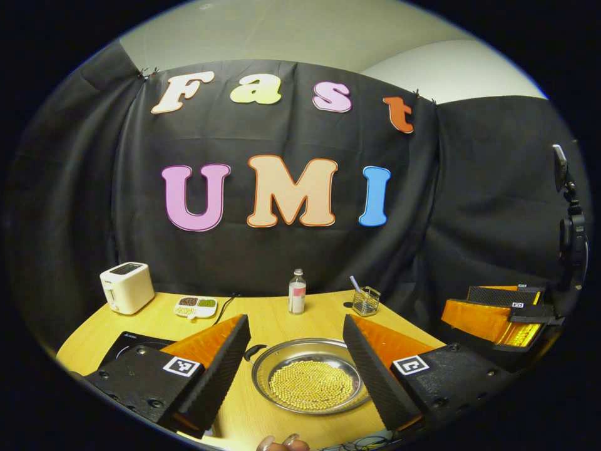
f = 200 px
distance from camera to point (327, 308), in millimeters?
I'd say 690 mm.

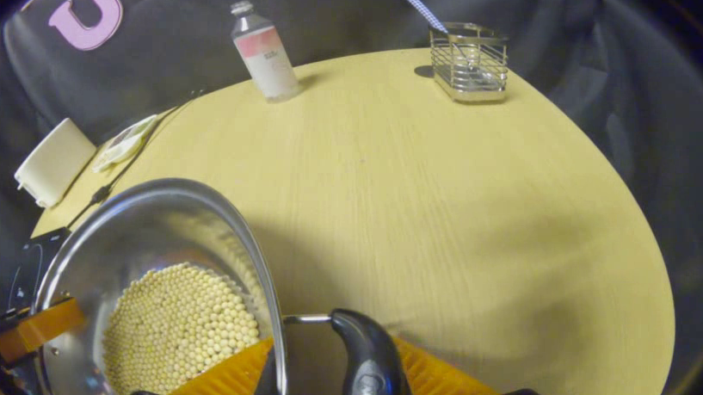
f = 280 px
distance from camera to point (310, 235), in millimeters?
I'd say 212 mm.

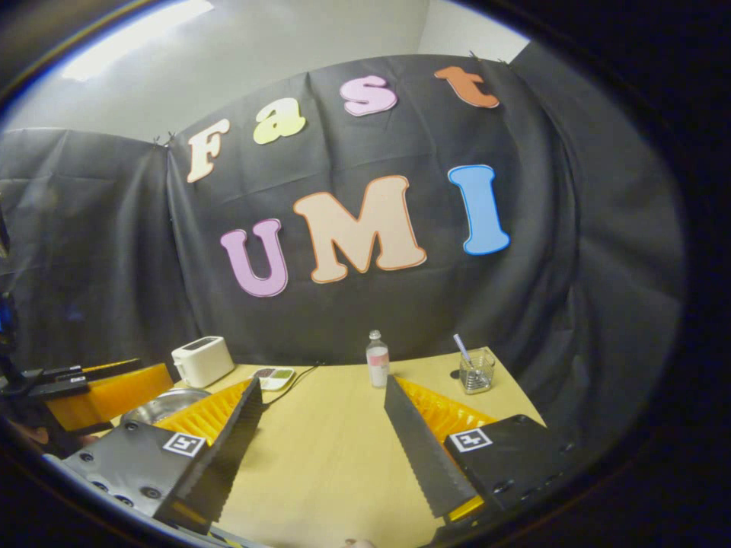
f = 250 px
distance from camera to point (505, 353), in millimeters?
I'd say 737 mm.

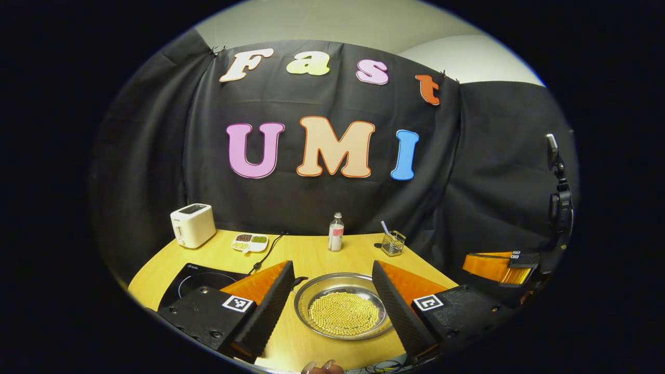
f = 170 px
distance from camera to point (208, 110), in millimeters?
I'd say 599 mm.

